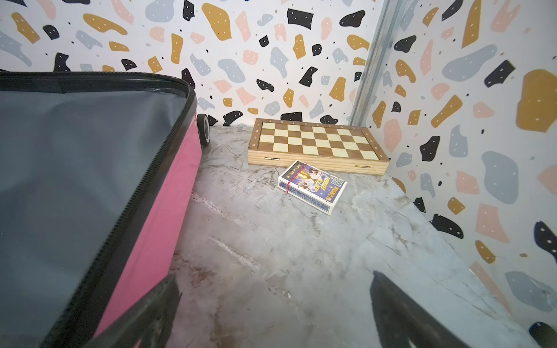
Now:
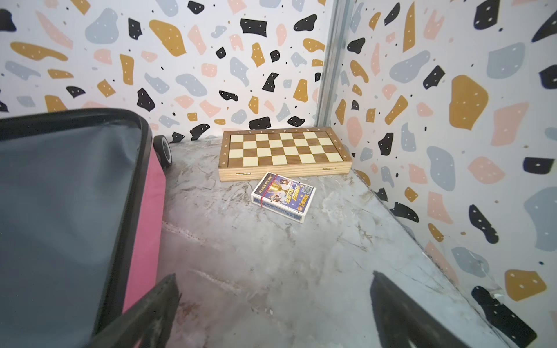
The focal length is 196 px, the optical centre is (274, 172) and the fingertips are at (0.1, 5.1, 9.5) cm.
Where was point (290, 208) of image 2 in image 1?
[318, 197]
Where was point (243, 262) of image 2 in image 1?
[263, 241]
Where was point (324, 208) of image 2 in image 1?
[354, 204]
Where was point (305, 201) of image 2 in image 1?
[334, 193]
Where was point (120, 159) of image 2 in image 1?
[164, 124]
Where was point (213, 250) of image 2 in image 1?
[234, 225]
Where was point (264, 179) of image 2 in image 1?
[292, 166]
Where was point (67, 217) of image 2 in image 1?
[109, 167]
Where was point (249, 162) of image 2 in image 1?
[279, 148]
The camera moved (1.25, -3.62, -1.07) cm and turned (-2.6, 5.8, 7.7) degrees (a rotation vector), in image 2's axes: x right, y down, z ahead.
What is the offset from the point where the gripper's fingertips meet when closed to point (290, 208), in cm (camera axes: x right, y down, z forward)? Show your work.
In image 1: (318, 197)
Lens distortion: small
With the camera's turn undone = (318, 197) rotated by (2.6, -5.8, -7.7) degrees = (300, 183)
Disparity in y = 183 - 208 = -25 px
Pixels from centre = 183 - 172 = 11 px
Depth = (focal length × move down - pixels from centre × move ahead) / disparity = (196 × (-3.62) - 11 × (-1.07)) / (-25) = (-709.52 - (-11.77)) / (-25) = -697.75 / (-25) = 27.9 cm
Right of the camera ≈ 2.3 cm
Down from the camera ≈ 4.8 cm
Offset = (right, down, depth) - fingertips = (2.3, 4.8, 27.9) - (0.1, 5.1, 9.5) = (2.2, -0.3, 18.4) cm
Would the fingertips close on that exact spot? no
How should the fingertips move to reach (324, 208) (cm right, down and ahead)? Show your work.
In image 1: (354, 204)
Lens distortion: small
With the camera's turn undone = (354, 204) rotated by (2.6, -5.8, -7.7) degrees = (334, 185)
Disparity in y = 185 - 208 = -23 px
Pixels from centre = 185 - 172 = 13 px
Depth = (focal length × move down - pixels from centre × move ahead) / disparity = (196 × (-3.62) - 13 × (-1.07)) / (-23) = (-709.52 - (-13.91)) / (-23) = -695.61 / (-23) = 30.2 cm
Right of the camera ≈ 7.8 cm
Down from the camera ≈ 5.1 cm
Offset = (right, down, depth) - fingertips = (7.8, 5.1, 30.2) - (0.1, 5.1, 9.5) = (7.7, 0.0, 20.7) cm
Would the fingertips close on that exact spot? no
